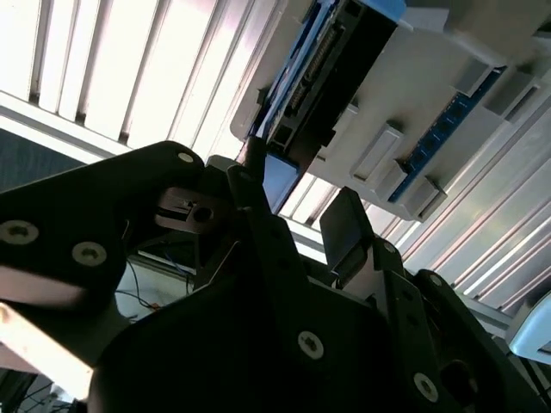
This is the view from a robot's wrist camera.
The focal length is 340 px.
Q: the spot at pixel <273, 77> further from lens than the disk at <311, 70>
True or false?
A: true
Q: Which of these is closer to the viewer: the spot at pixel <151, 182> or the spot at pixel <29, 175>?
A: the spot at pixel <151, 182>
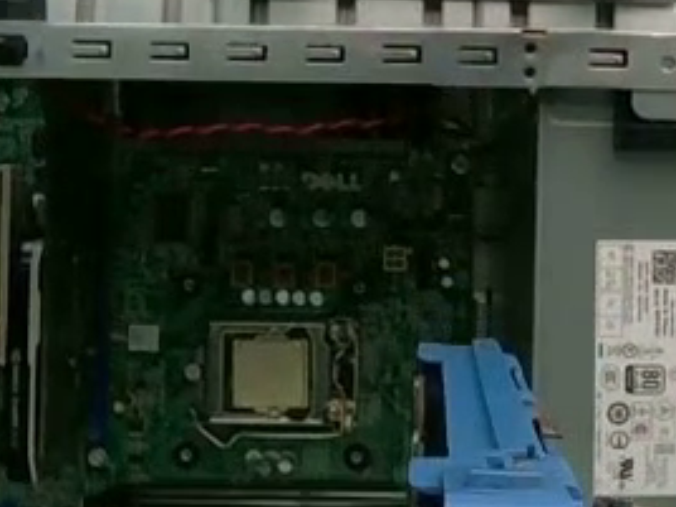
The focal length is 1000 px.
Q: the motherboard at <253, 316> further from lens than the white sticker at <669, 341>
True or false?
A: true
Q: Which of these is closer to the viewer: the spot at pixel <102, 31> or the spot at pixel <160, 263>?
A: the spot at pixel <102, 31>
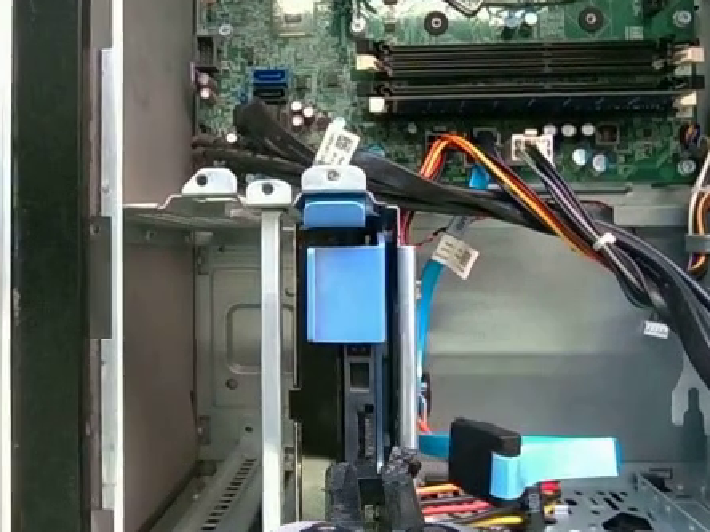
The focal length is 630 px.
Q: the disk at <344, 318> further from lens than the spot at pixel <211, 297>
True or false?
A: false
Q: Which of these is closer to the viewer: the spot at pixel <613, 13> or the spot at pixel <338, 462>?
A: the spot at pixel <338, 462>
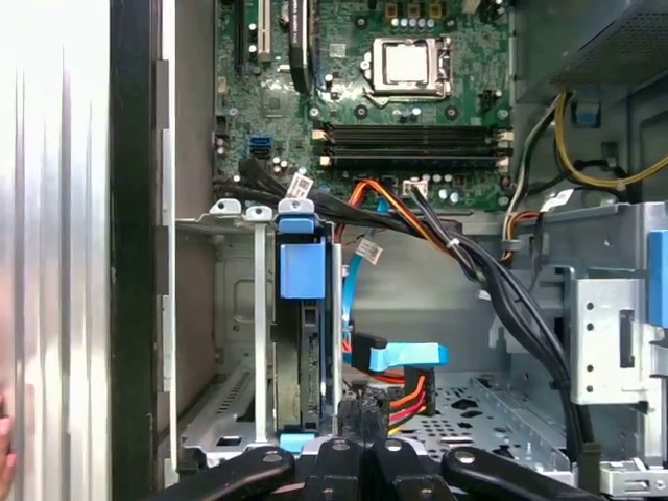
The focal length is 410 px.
Q: the spot at pixel <271, 53> further from lens than the disk at <303, 354>
True or false?
A: true
Q: Which of these is closer to the viewer: the spot at pixel <263, 182> or the spot at pixel <55, 156>?
A: the spot at pixel <263, 182>
